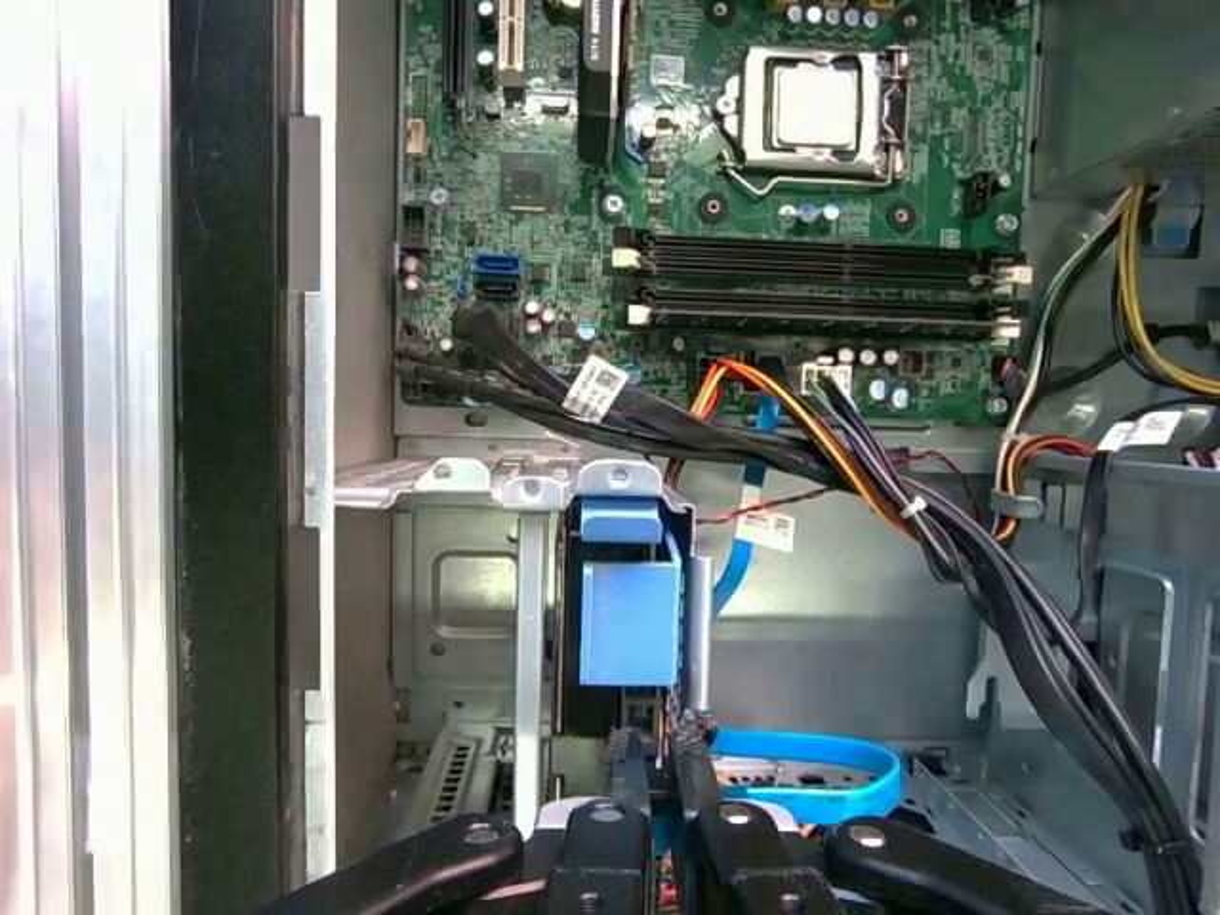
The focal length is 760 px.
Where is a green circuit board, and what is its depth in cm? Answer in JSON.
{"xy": [492, 172], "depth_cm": 28.5}
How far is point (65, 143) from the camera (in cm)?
29.4
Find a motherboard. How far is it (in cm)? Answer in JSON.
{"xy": [776, 185], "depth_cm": 29.1}
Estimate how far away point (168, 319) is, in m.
0.301
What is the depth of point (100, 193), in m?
0.296
